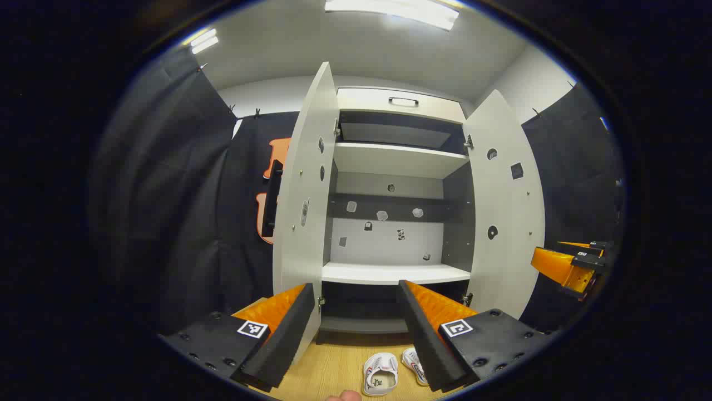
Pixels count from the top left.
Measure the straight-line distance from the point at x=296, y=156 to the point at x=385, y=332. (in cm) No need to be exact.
55
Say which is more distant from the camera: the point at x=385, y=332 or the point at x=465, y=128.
point at x=465, y=128
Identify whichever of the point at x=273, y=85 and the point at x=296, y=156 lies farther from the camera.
point at x=273, y=85
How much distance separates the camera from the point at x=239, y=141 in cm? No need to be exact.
100
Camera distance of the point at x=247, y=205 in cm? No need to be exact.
95
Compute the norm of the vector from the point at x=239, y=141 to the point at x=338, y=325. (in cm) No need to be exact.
133
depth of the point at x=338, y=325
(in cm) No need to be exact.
41
